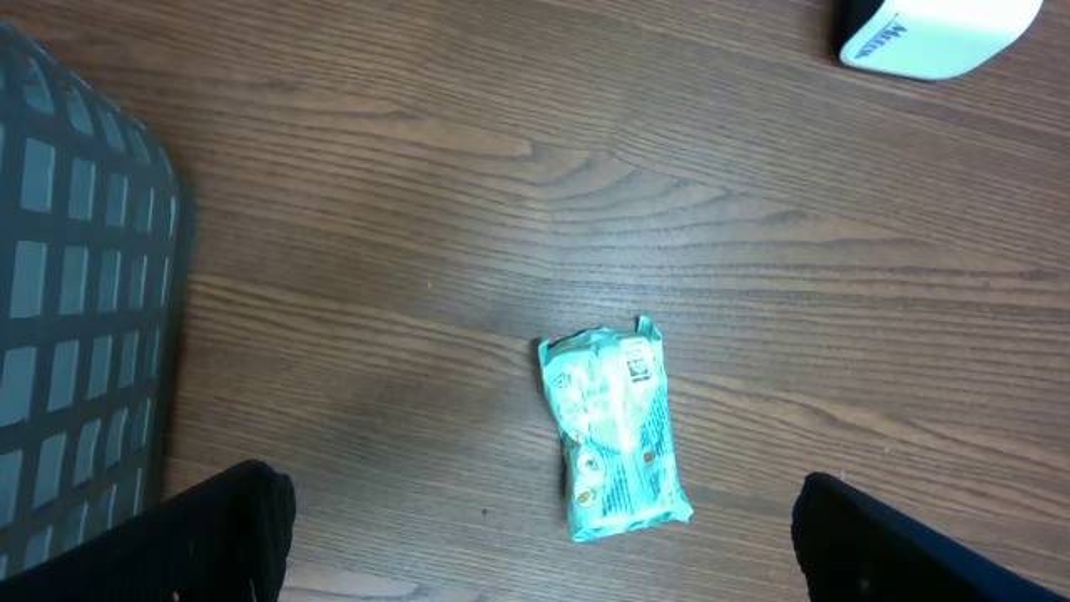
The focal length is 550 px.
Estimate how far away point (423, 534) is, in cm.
33.6
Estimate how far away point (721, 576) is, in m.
0.35
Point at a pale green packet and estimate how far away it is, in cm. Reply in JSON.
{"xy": [604, 365], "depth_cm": 31.9}
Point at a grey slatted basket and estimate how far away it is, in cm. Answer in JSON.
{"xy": [94, 194], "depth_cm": 21.3}
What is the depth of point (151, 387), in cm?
28.4
